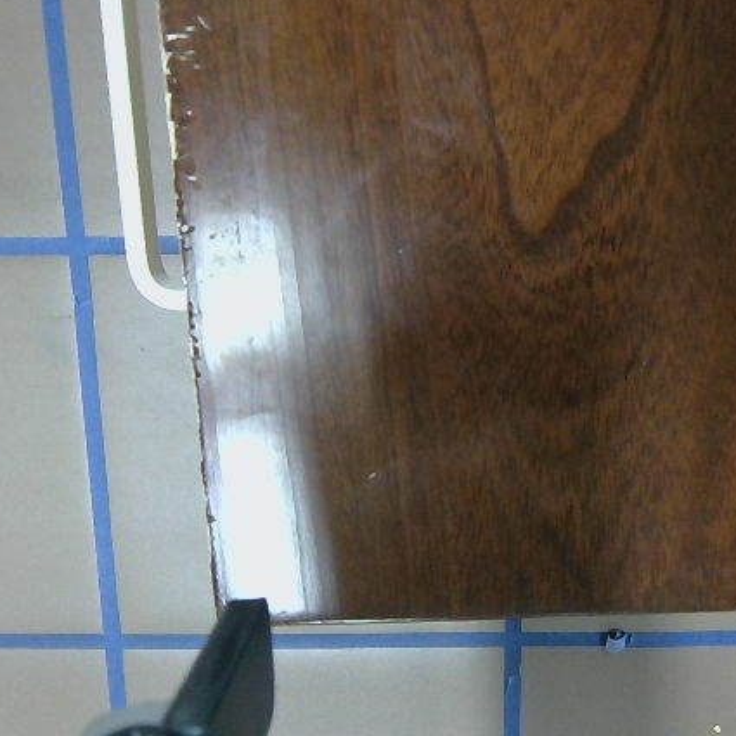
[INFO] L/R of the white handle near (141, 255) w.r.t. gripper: Left.
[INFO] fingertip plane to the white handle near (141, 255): 0.13 meters.
